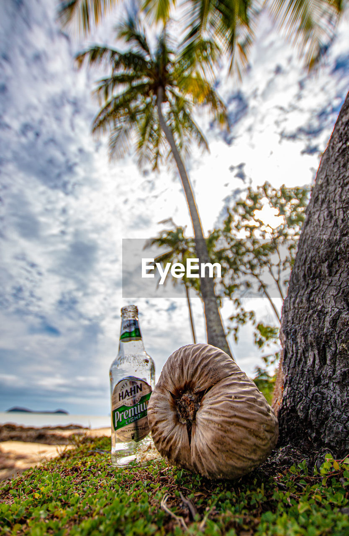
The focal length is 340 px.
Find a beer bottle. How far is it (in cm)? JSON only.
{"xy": [130, 390], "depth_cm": 51.6}
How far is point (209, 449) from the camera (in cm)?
34.2
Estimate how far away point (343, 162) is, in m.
0.456
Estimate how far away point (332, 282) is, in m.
0.434
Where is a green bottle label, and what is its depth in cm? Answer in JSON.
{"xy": [130, 409], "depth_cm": 50.7}
